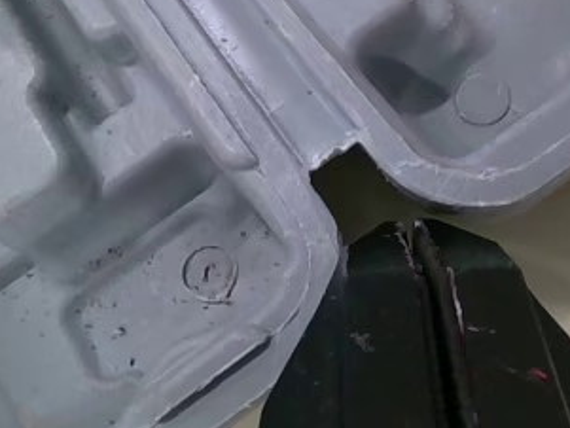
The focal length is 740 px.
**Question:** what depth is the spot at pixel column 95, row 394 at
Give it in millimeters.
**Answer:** Close to 104 mm.

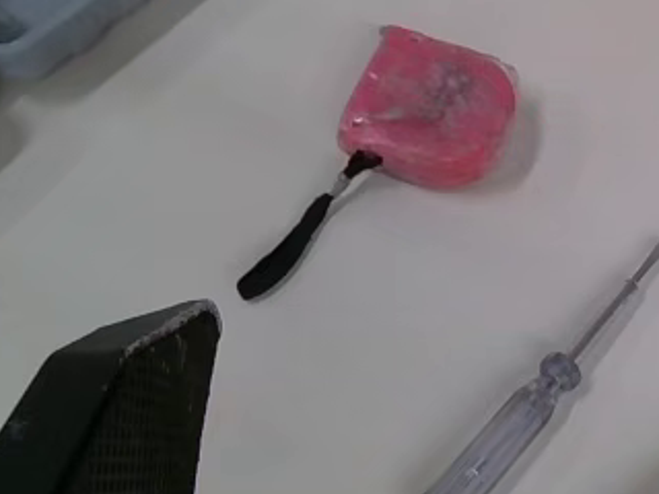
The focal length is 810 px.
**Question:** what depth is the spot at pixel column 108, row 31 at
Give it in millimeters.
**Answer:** Close to 330 mm.

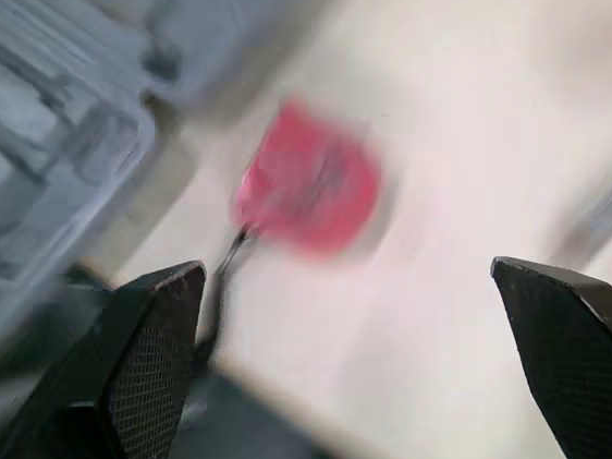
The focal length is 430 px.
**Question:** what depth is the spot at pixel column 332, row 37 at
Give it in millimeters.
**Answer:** Close to 225 mm.

